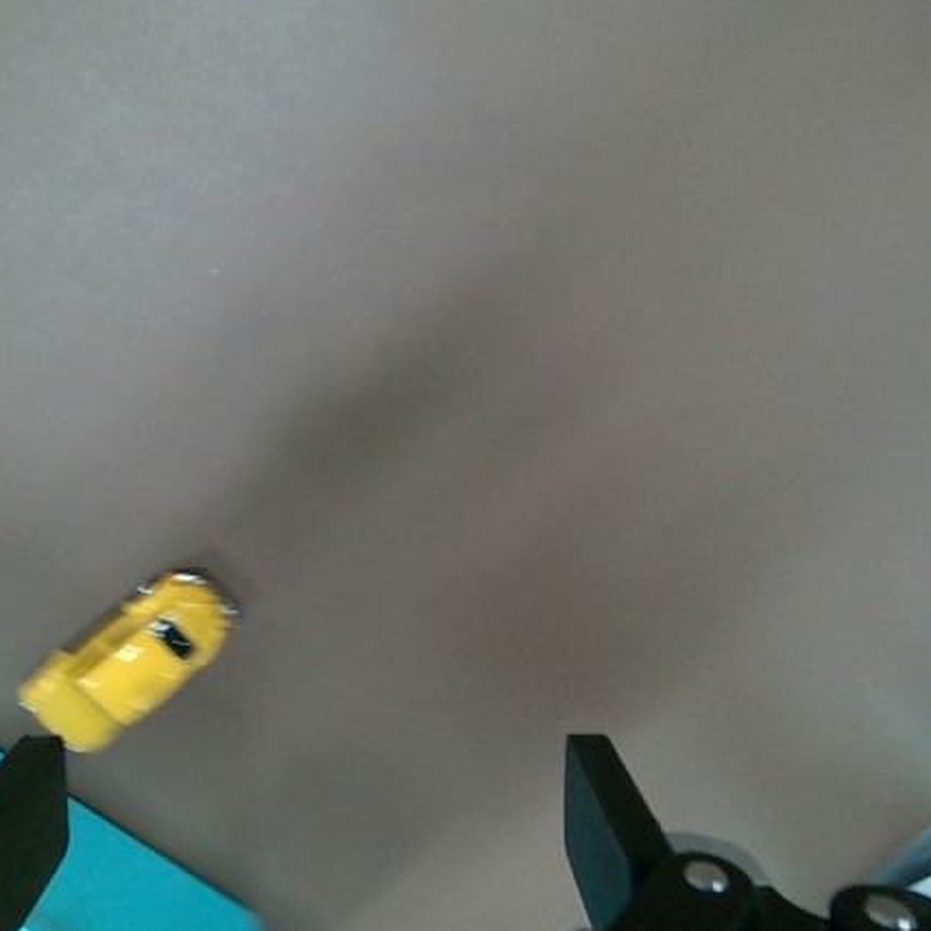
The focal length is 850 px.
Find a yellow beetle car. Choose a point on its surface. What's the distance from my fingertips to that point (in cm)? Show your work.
Where the fingertips would meet: pixel (317, 749), depth ≈ 16.4 cm
Yellow beetle car: pixel (118, 670), depth ≈ 39.6 cm
Forward = object depth - fingertip depth = 39.6 - 16.4 = 23.2 cm
Right of the fingertips ≈ -10.8 cm
Down from the fingertips ≈ 5.1 cm
Straight-line distance = √(forward² + right² + down²) = √(23.2² + (-10.8)² + 5.1²) = 26.1 cm
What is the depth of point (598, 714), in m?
0.48
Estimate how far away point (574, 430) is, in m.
0.44
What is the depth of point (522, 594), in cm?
45.6
